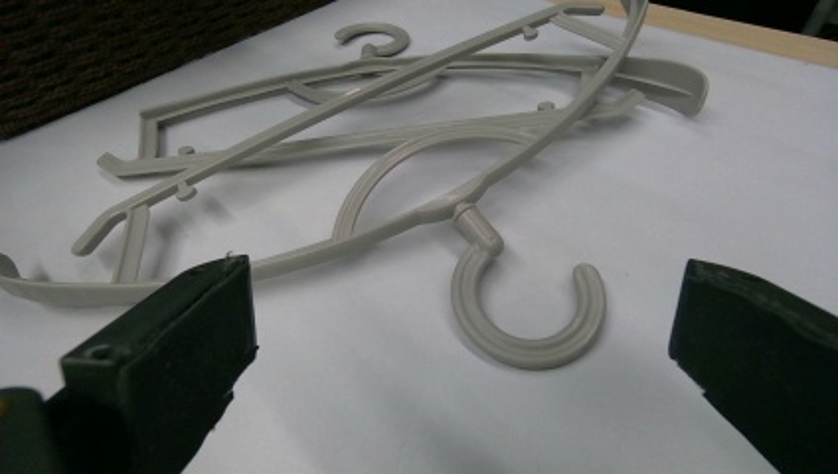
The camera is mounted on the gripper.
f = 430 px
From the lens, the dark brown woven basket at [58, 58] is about 0.307m away.
